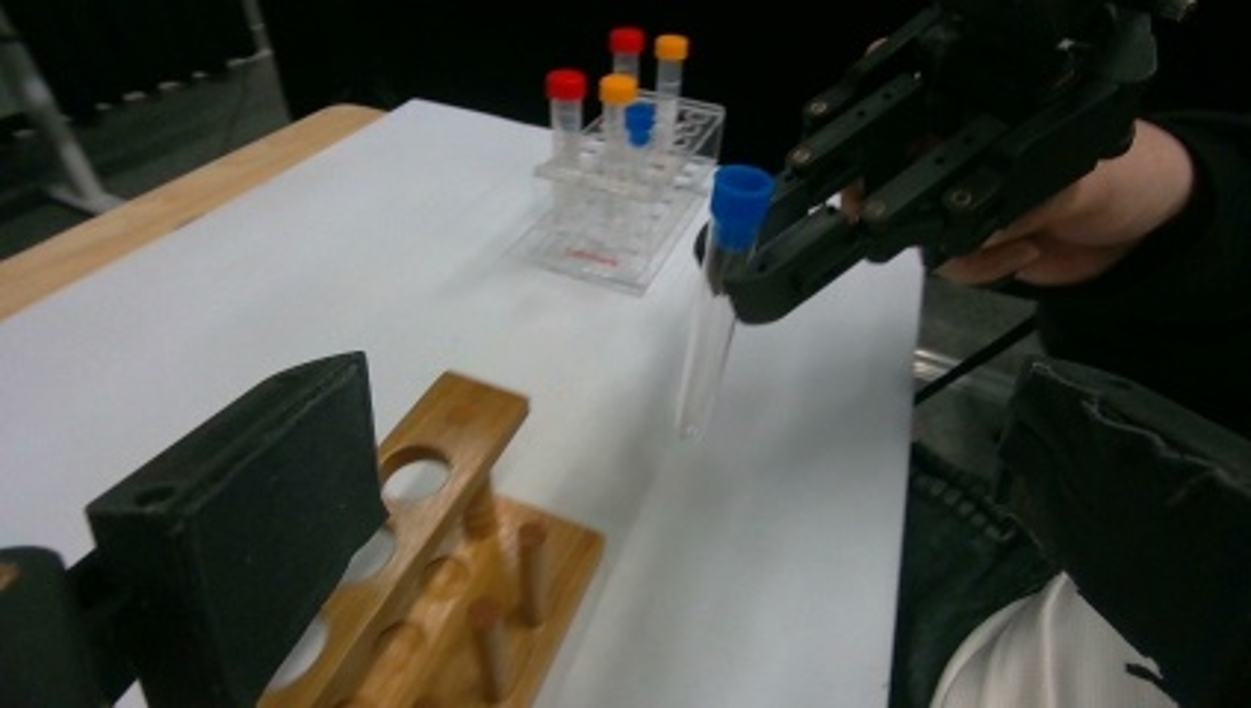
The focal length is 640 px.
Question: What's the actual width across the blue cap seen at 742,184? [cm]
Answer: About 1.4 centimeters across.

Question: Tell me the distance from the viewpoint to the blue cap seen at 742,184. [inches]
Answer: The depth is 7.2 inches.

